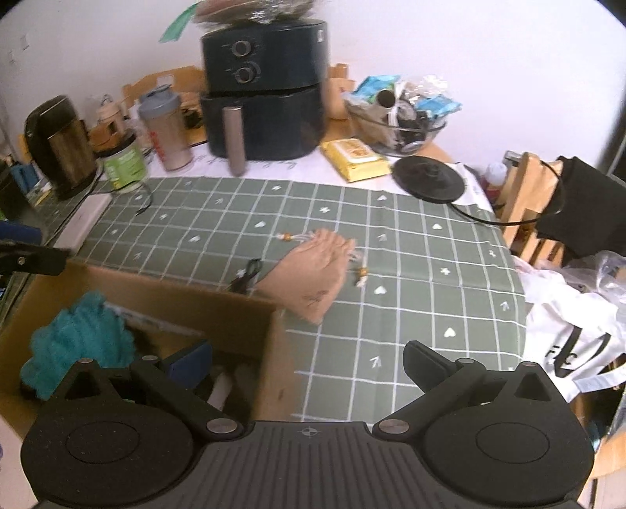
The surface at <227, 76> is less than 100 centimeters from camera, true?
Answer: yes
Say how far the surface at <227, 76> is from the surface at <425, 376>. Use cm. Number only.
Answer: 58.0
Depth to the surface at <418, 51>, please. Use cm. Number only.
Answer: 59.2
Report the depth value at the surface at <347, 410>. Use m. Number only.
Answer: 0.291
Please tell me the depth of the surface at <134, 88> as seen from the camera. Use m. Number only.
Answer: 0.776
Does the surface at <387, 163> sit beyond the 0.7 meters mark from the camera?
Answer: no
